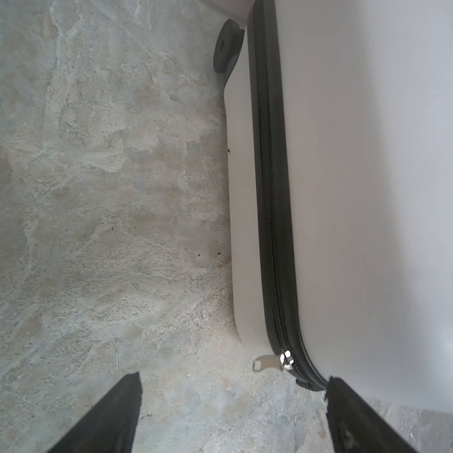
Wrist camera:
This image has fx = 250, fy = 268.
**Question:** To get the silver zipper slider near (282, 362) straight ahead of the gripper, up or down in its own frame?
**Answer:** down

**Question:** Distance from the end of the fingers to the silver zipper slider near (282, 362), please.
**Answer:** around 9.4cm

